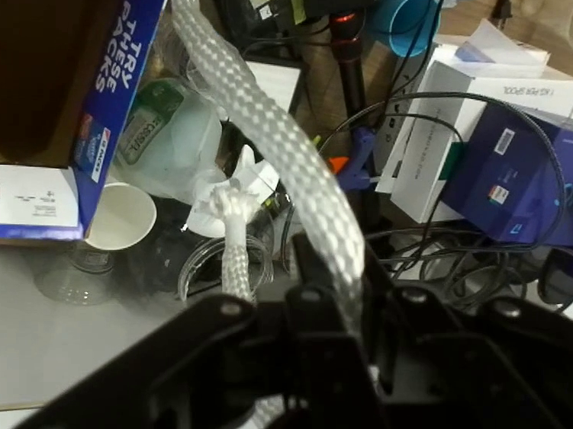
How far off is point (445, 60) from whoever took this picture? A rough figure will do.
76 cm
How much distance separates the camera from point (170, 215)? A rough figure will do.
65 cm
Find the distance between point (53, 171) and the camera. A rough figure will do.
47 cm
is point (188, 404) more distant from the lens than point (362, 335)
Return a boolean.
false
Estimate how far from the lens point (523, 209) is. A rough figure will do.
71 cm
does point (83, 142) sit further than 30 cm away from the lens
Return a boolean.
true
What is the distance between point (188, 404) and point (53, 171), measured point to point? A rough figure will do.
41 cm
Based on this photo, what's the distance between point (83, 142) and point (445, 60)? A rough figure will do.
50 cm
